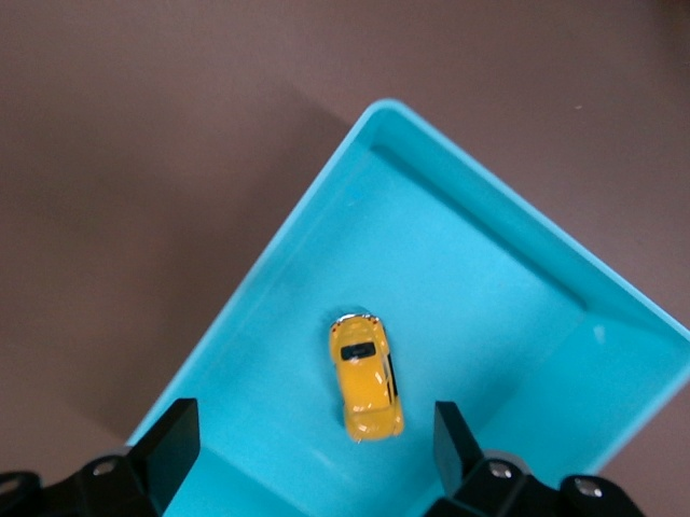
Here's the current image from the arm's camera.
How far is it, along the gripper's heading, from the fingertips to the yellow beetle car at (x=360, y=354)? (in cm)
13.9
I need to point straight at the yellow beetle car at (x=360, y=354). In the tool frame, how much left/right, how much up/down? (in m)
right: 0.022; down: 0.026
